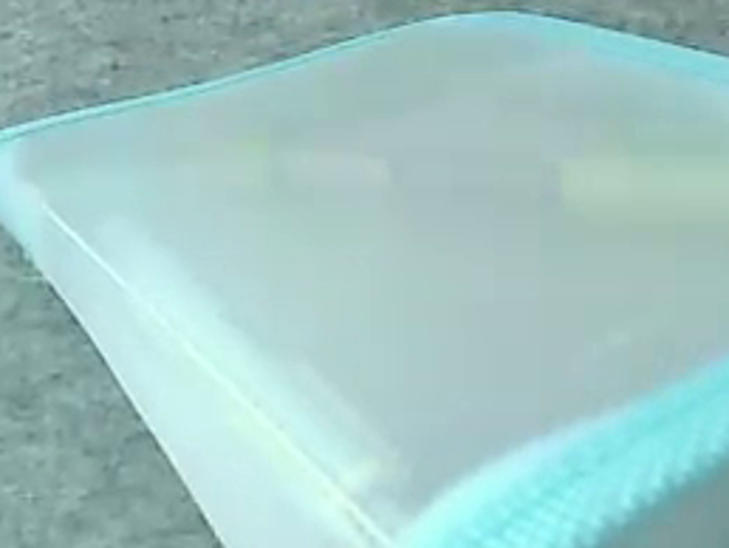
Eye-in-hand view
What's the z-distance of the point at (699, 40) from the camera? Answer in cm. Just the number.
30.1

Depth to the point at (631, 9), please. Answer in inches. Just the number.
12.3

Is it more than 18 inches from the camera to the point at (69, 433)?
No

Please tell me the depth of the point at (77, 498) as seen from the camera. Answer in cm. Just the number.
22.8

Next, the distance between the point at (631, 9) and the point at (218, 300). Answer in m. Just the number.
0.176

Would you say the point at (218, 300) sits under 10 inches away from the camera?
Yes

